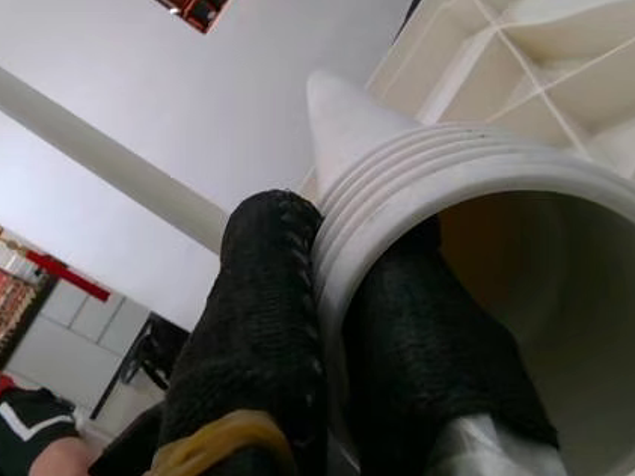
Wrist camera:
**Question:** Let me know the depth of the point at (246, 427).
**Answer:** 6.8 cm

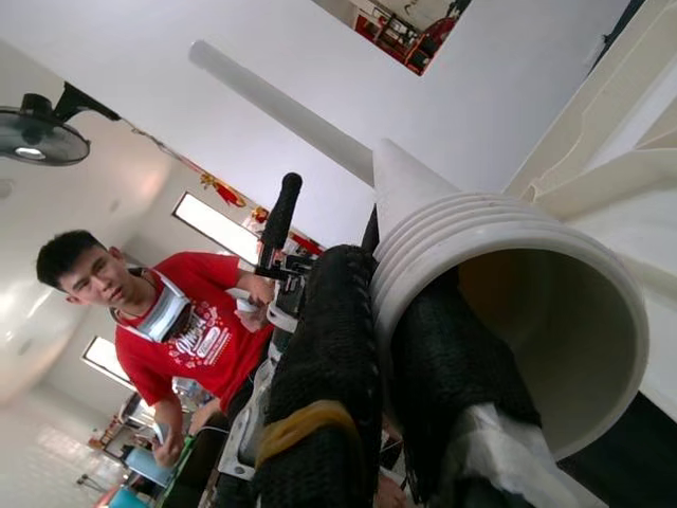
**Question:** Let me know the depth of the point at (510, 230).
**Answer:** 6.7 cm

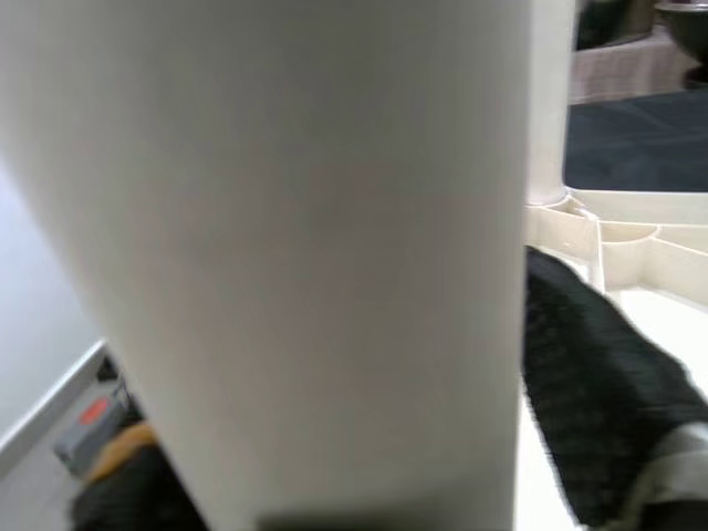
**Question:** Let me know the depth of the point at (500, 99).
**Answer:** 5.0 cm

